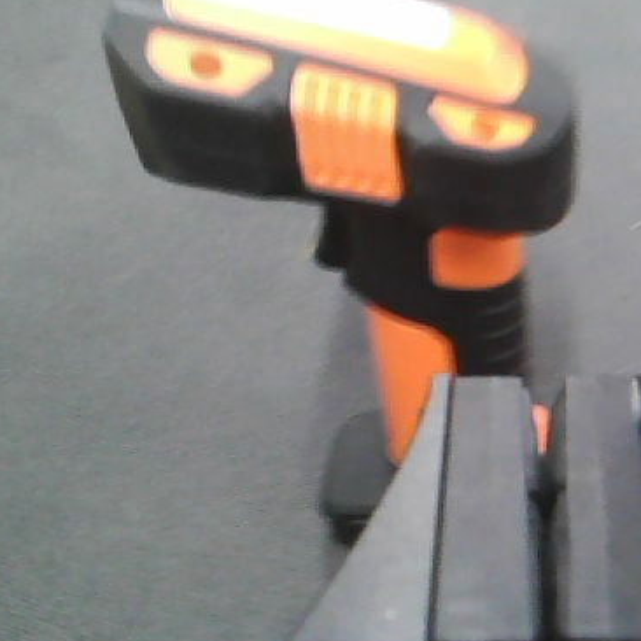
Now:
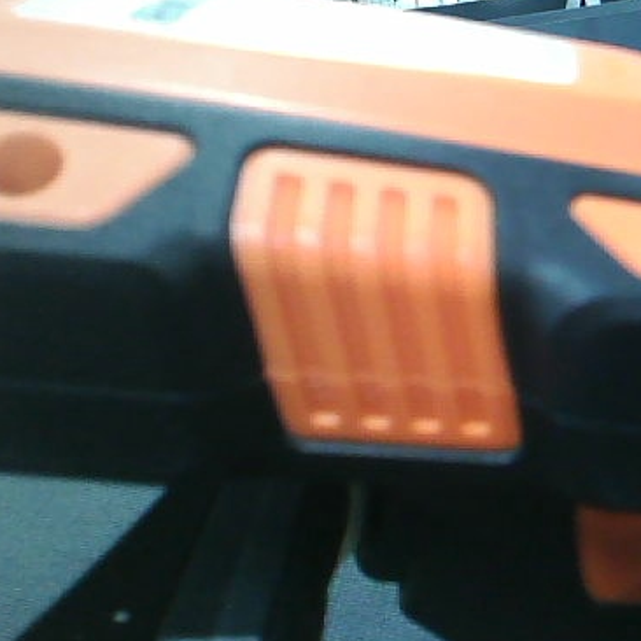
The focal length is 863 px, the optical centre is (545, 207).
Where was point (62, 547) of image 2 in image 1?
[64, 226]
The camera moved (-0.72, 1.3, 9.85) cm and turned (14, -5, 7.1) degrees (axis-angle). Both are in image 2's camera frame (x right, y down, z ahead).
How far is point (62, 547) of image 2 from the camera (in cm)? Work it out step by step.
Match in image 1: (64, 226)
Lens distortion: small
Corrected for the turn = (64, 226) rotated by (-14, 5, -7.1) degrees = (159, 492)
Shift in x = 159 − 62 = 97 px
Pixels from centre = 159 − 545 = -386 px
Depth = (focal length × move right − pixels from centre × move ahead) ÷ shift = (863 × (-0.72) − (-386) × 9.85) ÷ 97 = (-621.36 − (-3802.1)) ÷ 97 = 3180.74 ÷ 97 = 32.8 cm
